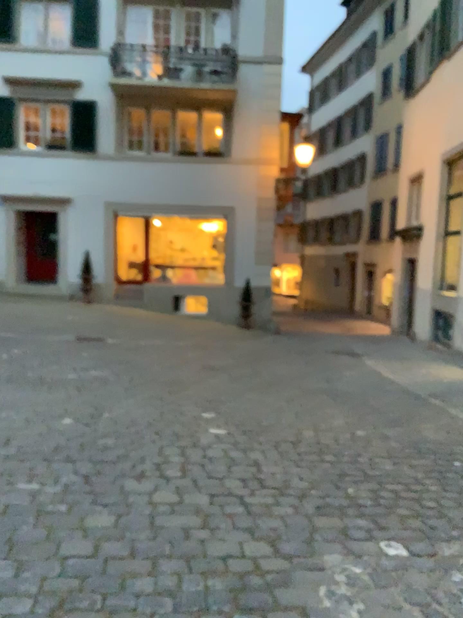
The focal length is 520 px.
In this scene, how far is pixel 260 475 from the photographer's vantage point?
134 inches

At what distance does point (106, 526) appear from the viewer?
253cm

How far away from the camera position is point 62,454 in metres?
3.44

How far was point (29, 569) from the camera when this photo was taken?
2.15m

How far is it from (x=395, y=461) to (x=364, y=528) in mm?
1300

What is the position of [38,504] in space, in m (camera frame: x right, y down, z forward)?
(-1.00, 1.05, 2.70)

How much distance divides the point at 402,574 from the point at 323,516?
0.56 metres

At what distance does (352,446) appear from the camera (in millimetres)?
4223

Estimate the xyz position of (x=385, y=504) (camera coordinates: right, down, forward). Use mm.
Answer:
(935, 1216, 3117)

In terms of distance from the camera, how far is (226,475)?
11.0ft

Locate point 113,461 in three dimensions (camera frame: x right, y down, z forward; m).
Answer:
(-0.77, 1.04, 3.40)

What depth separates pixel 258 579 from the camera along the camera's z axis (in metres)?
2.20

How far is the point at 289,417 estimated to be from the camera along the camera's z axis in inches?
192

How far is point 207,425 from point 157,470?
1154 millimetres

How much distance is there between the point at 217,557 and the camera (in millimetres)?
2342
